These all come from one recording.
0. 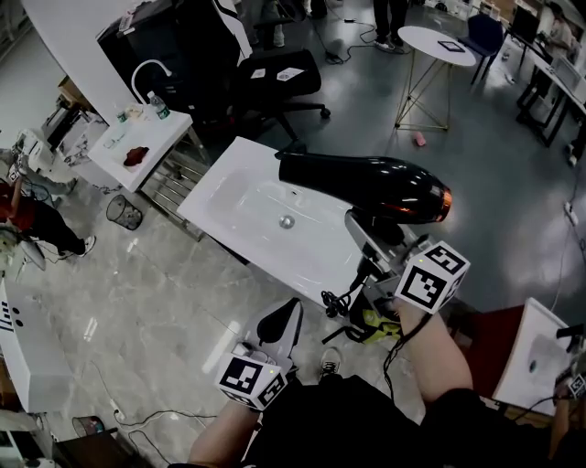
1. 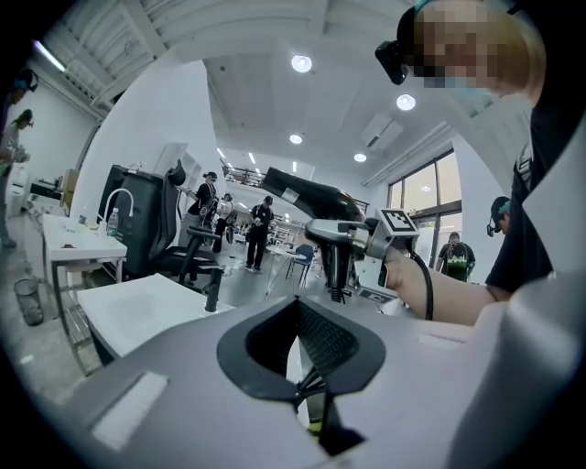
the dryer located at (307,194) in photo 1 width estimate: 6.1 centimeters
